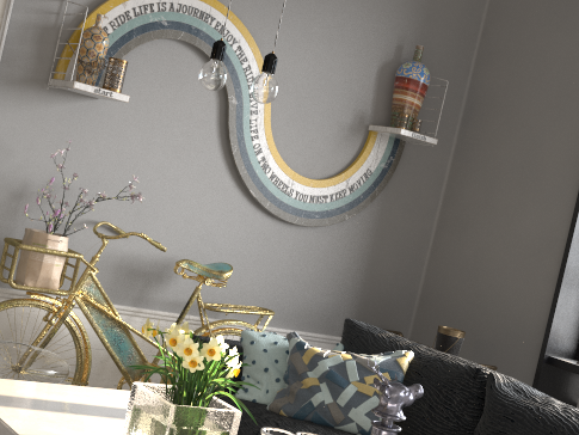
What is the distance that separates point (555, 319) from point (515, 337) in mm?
278

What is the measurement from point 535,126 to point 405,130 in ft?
2.24

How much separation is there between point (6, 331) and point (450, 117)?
2.66 m

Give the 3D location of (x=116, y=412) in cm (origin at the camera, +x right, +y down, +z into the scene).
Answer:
(-51, 58, 312)

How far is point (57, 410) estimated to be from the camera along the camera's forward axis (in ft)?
9.79

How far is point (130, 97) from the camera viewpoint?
15.5 ft

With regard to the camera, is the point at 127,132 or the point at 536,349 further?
the point at 536,349

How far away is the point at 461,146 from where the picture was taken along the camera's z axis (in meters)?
5.79

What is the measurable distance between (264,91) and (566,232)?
9.12 feet

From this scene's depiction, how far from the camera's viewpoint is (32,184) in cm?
452

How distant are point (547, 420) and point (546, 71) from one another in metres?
2.32

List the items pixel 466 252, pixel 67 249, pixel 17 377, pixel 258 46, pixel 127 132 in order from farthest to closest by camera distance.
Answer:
pixel 466 252, pixel 258 46, pixel 127 132, pixel 67 249, pixel 17 377

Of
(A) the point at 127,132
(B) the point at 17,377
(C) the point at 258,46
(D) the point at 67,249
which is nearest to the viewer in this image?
(B) the point at 17,377

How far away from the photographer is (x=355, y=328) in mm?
4583

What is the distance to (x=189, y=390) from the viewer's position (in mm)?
2681

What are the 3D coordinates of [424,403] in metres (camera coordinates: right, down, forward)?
(0.52, 0.72, 4.08)

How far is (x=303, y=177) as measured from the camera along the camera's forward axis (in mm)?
5262

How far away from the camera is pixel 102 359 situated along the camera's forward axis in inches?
190

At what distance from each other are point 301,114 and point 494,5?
1.35 m

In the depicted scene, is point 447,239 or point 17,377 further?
point 447,239

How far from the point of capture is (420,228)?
5799mm

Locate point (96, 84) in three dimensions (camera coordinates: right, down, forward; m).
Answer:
(-0.84, -0.58, 4.58)

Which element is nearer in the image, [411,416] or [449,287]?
[411,416]
